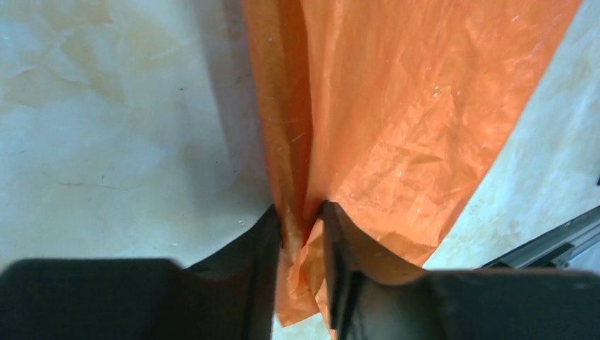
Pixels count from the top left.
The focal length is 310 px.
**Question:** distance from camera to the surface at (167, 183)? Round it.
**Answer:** around 12 centimeters

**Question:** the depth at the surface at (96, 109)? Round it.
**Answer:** around 10 centimeters

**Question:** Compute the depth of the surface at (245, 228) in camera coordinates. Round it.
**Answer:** around 15 centimeters

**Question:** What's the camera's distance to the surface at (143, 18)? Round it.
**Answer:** around 9 centimeters

